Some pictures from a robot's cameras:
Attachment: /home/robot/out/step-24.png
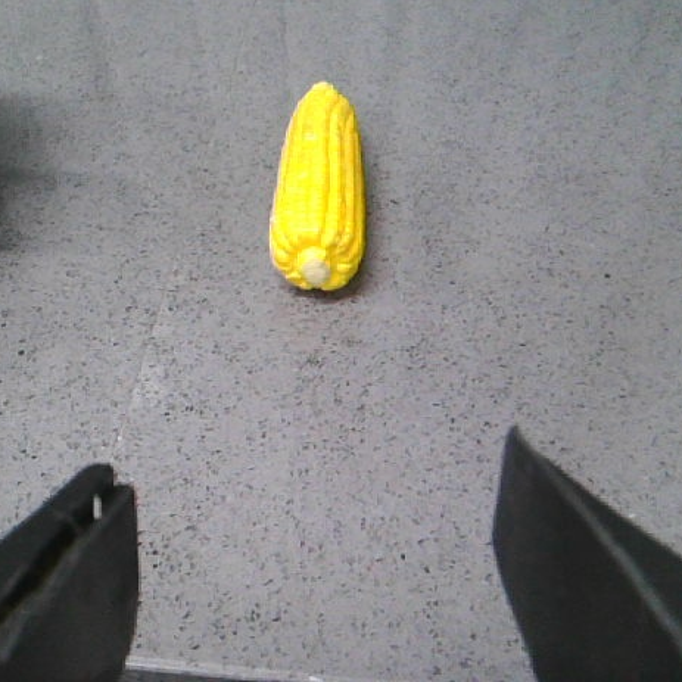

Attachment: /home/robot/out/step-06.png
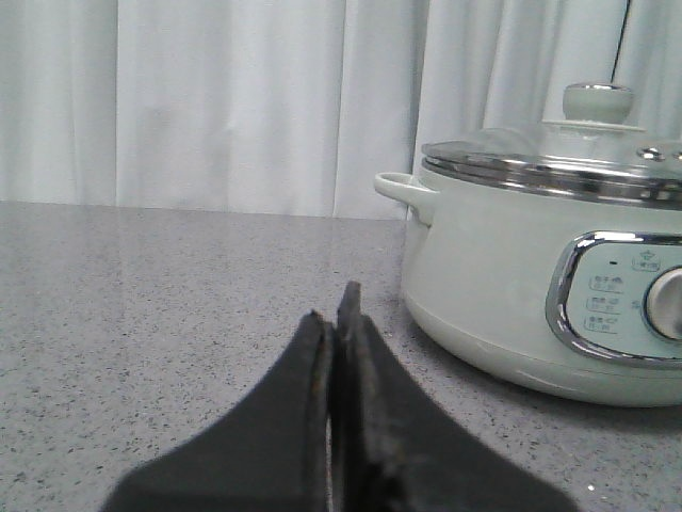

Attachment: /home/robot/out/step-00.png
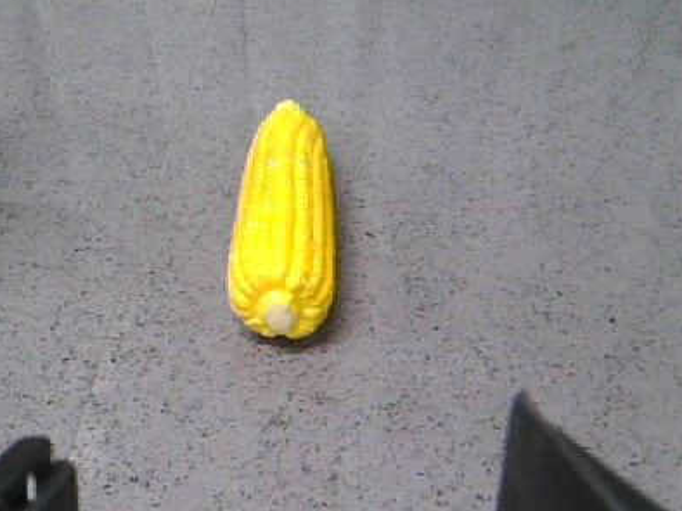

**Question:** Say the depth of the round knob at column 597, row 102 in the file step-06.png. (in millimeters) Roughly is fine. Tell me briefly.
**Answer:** I'd say 361 mm.

